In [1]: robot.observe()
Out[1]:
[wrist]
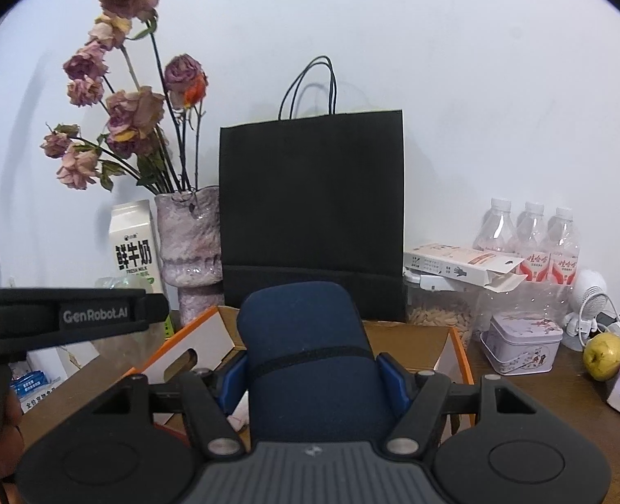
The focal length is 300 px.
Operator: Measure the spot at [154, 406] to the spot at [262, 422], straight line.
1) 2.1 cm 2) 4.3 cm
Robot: 2) 4.3 cm
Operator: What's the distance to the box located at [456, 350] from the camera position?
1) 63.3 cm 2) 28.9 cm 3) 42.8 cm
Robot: 2) 28.9 cm
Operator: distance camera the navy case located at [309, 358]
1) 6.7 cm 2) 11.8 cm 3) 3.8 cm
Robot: 2) 11.8 cm
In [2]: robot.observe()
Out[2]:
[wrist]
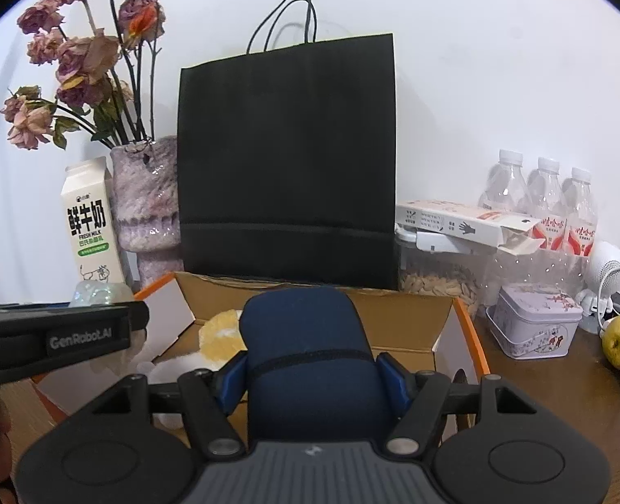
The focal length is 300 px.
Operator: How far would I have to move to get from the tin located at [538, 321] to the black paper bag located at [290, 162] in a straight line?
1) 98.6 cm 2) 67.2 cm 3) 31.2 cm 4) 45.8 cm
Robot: 3) 31.2 cm
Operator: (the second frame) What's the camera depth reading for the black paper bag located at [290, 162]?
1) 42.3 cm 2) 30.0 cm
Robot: 2) 30.0 cm
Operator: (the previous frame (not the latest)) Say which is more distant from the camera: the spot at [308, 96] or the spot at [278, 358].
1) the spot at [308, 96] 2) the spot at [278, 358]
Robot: 1) the spot at [308, 96]
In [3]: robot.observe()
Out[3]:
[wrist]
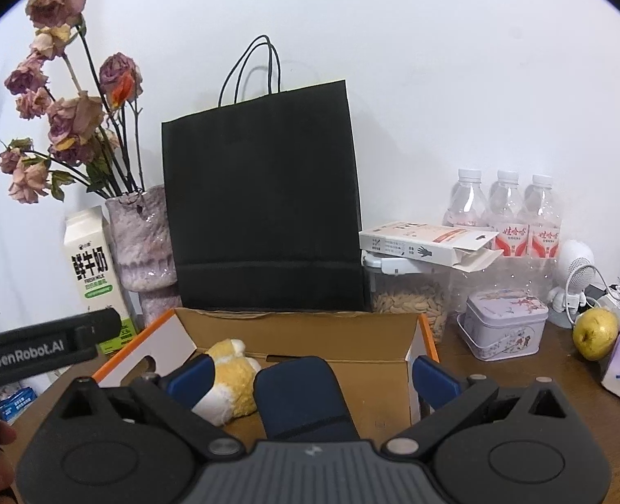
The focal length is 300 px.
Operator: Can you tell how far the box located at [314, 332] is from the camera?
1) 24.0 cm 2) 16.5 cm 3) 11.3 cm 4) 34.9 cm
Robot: 4) 34.9 cm
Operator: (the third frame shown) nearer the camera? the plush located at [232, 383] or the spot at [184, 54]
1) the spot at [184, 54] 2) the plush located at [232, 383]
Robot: 2) the plush located at [232, 383]
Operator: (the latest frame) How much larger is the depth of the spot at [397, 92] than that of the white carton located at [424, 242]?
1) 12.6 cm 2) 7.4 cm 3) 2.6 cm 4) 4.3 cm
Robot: 2) 7.4 cm
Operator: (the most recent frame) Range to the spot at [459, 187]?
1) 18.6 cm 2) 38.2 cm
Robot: 2) 38.2 cm
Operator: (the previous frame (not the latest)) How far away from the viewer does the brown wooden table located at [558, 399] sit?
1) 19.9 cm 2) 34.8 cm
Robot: 1) 19.9 cm
